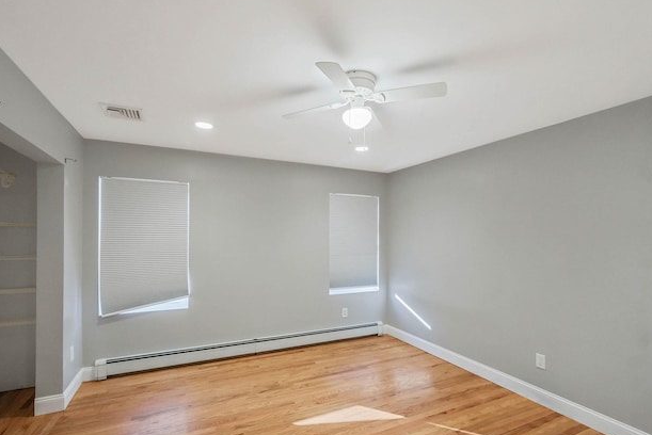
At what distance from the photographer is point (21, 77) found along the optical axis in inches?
68.7

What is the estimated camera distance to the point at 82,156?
118 inches

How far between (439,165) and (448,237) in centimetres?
91

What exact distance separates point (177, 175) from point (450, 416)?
3.59 meters

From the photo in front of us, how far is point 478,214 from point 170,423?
347cm

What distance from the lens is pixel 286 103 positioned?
221 cm

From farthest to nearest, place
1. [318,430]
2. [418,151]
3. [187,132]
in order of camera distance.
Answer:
1. [418,151]
2. [187,132]
3. [318,430]

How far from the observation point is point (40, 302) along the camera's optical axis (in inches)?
95.2

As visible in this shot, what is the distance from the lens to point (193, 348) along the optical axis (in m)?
3.43

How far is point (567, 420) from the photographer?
2.46 metres

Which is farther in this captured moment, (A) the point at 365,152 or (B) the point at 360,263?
(B) the point at 360,263

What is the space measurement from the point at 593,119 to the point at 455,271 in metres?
1.92

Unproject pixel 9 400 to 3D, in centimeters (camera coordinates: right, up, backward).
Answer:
(-275, -158, -257)

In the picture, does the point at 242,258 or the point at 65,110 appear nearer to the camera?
the point at 65,110

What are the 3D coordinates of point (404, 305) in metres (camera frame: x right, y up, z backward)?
(1.12, -1.25, -4.30)

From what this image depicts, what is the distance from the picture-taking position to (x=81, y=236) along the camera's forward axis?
2.98 m

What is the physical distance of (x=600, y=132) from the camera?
7.81 feet

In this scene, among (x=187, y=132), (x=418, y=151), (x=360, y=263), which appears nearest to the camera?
(x=187, y=132)

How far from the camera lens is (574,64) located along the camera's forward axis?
171 cm

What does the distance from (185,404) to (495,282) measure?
3.17 metres

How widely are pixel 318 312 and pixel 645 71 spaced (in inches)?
148

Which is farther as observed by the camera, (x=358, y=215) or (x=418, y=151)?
(x=358, y=215)

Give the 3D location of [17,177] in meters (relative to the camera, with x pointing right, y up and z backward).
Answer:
(-2.83, 0.37, -2.71)
